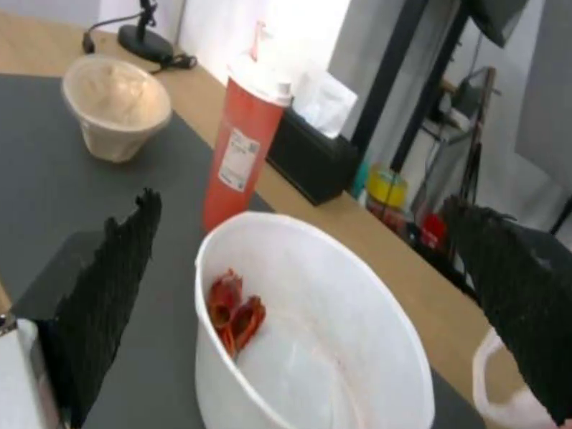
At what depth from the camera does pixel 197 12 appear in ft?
3.490

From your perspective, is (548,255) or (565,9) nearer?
(548,255)

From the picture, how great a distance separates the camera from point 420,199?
80.70 inches

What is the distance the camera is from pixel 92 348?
0.078 meters

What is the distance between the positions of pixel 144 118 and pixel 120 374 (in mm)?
374

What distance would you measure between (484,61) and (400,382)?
9.899 feet

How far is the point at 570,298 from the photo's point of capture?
0.078 metres

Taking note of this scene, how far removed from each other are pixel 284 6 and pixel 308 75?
218mm

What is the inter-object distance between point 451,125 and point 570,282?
7.250 feet

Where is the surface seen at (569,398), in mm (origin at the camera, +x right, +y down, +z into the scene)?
(64, 31, 80)

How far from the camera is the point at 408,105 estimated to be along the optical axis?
4.537 feet

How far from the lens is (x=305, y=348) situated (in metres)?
0.423

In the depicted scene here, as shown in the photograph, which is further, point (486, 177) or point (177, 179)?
point (486, 177)

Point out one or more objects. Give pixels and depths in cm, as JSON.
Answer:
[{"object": "white bowl", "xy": [313, 348], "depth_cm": 42.6}]

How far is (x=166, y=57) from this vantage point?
89.5 centimetres

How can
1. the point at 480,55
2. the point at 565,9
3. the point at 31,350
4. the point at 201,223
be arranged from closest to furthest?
1. the point at 31,350
2. the point at 201,223
3. the point at 565,9
4. the point at 480,55

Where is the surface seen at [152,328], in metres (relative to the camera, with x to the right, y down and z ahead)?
(-0.139, 0.088, 0.357)

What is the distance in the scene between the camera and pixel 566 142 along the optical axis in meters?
1.561
